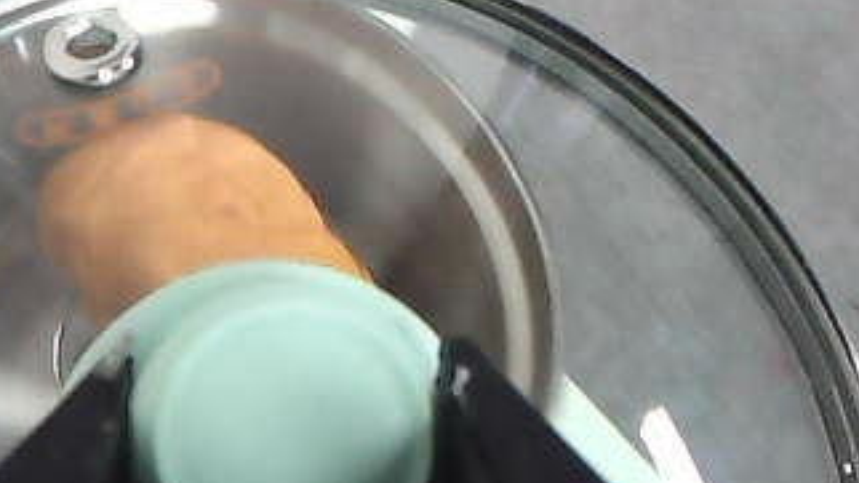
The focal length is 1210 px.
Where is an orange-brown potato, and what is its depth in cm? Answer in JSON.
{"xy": [169, 196], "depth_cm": 17.7}
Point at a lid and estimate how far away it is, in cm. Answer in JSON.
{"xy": [97, 129], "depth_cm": 18.2}
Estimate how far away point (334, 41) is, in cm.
18.7
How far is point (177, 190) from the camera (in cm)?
17.8
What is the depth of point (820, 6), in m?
0.52
